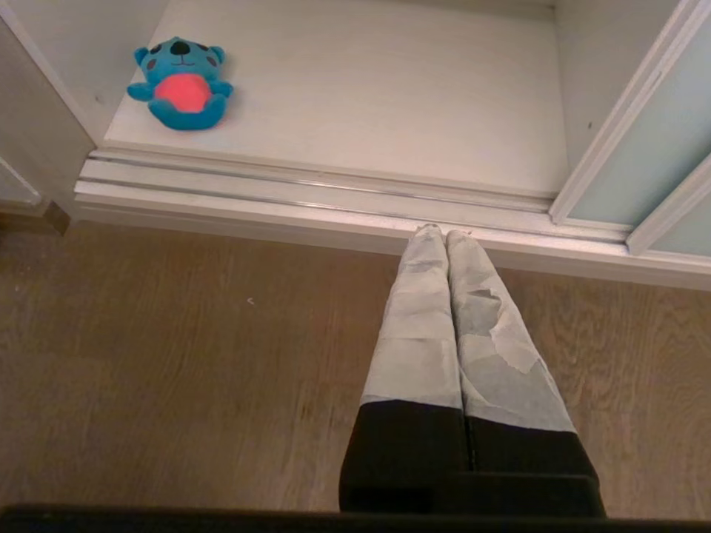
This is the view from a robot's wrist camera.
depth of point <191, 215>: 75.3 cm
far object point <701, 205> vs point <241, 78>: point <241, 78>
point <69, 489> depth (from camera): 62.8 cm
depth reading for the bear at <181, 85>: 72.8 cm
point <701, 205> ↔ the bear at <181, 85> distance: 73.7 cm
point <166, 87> camera distance: 72.8 cm
